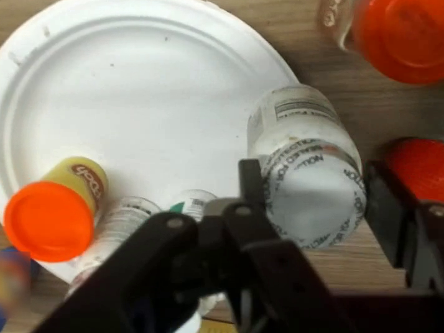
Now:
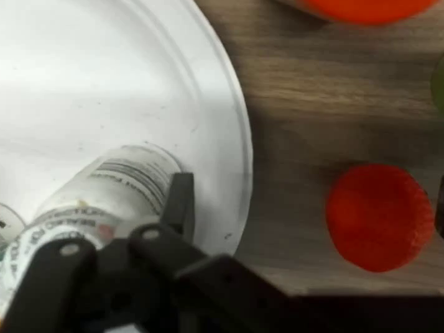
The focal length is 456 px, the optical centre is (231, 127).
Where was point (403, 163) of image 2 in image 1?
[437, 135]
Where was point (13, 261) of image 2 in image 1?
hidden
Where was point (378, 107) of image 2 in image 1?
[414, 97]
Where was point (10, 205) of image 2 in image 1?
[149, 198]
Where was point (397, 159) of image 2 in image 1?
[431, 133]
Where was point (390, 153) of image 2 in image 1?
[426, 129]
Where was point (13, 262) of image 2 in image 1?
hidden
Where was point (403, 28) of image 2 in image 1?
hidden
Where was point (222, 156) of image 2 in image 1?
hidden
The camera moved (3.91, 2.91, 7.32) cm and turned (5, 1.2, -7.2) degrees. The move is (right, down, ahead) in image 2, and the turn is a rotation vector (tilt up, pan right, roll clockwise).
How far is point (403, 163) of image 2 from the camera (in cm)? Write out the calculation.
Match in image 1: (437, 135)
Lens distortion: small
With the camera's turn undone = (437, 135) rotated by (-5, -1.2, 7.2) degrees = (422, 200)
Disparity in y = 200 - 163 = 37 px
Pixels from centre = 200 - 127 = 73 px
Depth = (focal length · move down - pixels from centre · move ahead) / disparity = (456 · 2.91 - 73 · 7.32) / 37 = (1326.96 - 534.36) / 37 = 792.6 / 37 = 21.4 cm
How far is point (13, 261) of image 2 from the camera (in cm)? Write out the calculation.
Match in image 1: hidden, so can't triangulate
Depth ≈ 14.1 cm
